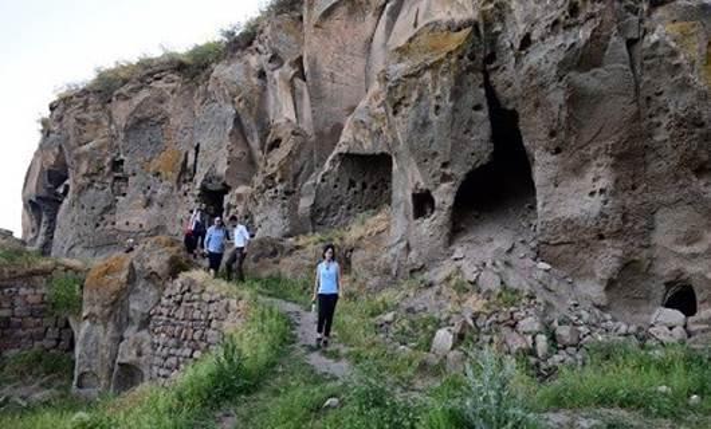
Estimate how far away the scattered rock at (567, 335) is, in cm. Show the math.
Edges: (554, 334), (580, 334)
True span ≈ 31.7 cm
Span in pixels = 580 − 554 = 26 px
Focal length ≈ 720 px
Distance from the camera = focal length × true span ÷ span in pixels = 720 × 31.7 ÷ 26 = 877.8 cm
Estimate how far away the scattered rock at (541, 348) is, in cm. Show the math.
Edges: (541, 333), (541, 359)
True span ≈ 31.4 cm
Span in pixels = 359 − 333 = 26 px
Distance from the camera = focal length × true span ÷ span in pixels = 720 × 31.4 ÷ 26 = 869.5 cm
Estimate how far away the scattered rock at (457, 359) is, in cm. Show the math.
Edges: (455, 349), (455, 372)
True span ≈ 27.5 cm
Span in pixels = 372 − 349 = 23 px
Distance from the camera = focal length × true span ÷ span in pixels = 720 × 27.5 ÷ 23 = 860.9 cm
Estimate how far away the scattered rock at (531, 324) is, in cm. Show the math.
Edges: (516, 325), (543, 325)
True span ≈ 34.4 cm
Span in pixels = 543 − 516 = 27 px
Distance from the camera = focal length × true span ÷ span in pixels = 720 × 34.4 ÷ 27 = 917.3 cm
